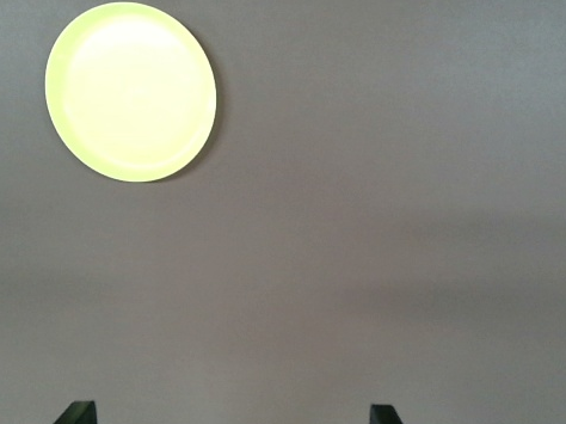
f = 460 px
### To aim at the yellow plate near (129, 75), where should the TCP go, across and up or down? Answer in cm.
left by 13.9 and up by 20.8

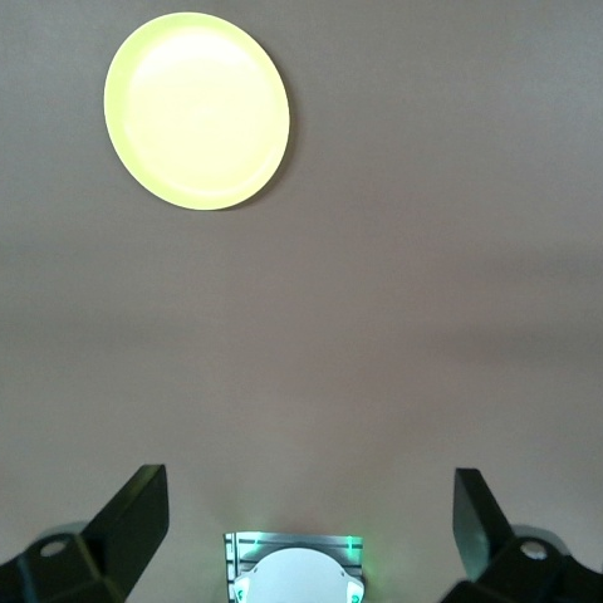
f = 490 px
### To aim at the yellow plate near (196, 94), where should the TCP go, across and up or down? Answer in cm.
left by 14.0 and up by 23.2

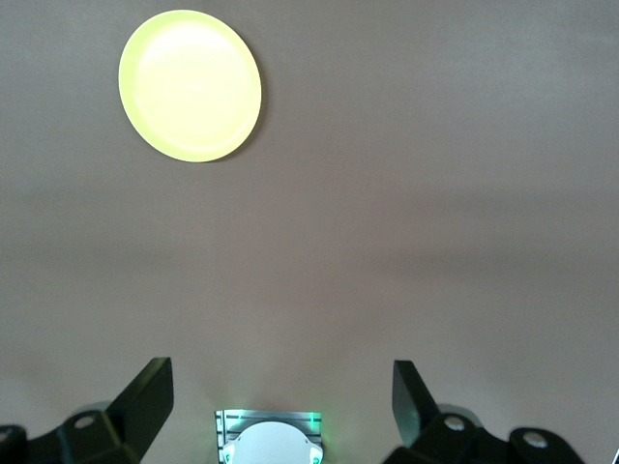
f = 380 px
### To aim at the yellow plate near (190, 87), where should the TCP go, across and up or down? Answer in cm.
left by 14.9 and up by 21.5

